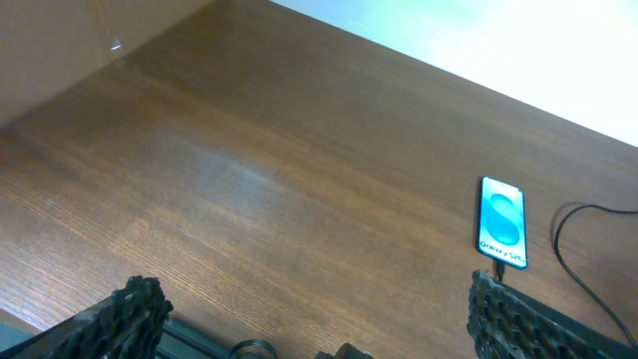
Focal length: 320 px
Question: When you look at this photo, can you tell me which of the two, the spot at pixel x=127, y=66 or the spot at pixel x=25, y=238, is positioned farther away from the camera that took it?
A: the spot at pixel x=127, y=66
B: the spot at pixel x=25, y=238
Answer: A: the spot at pixel x=127, y=66

Question: When you look at this photo, can you tell me which of the two, the spot at pixel x=185, y=264 or the spot at pixel x=434, y=69, is positioned farther away from the camera that took it?
A: the spot at pixel x=434, y=69
B: the spot at pixel x=185, y=264
Answer: A: the spot at pixel x=434, y=69

Question: When you look at this photo, can you tell me which of the two, the spot at pixel x=202, y=192 or the spot at pixel x=571, y=231, is positioned farther away from the camera that took it?
A: the spot at pixel x=571, y=231
B: the spot at pixel x=202, y=192
Answer: A: the spot at pixel x=571, y=231

